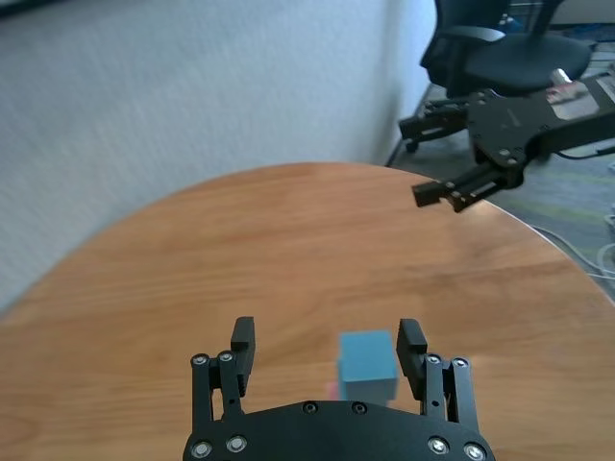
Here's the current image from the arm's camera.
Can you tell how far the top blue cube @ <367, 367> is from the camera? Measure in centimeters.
22.0 cm
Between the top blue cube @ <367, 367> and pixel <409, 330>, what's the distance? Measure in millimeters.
66 mm
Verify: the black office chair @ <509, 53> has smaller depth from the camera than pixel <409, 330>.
No
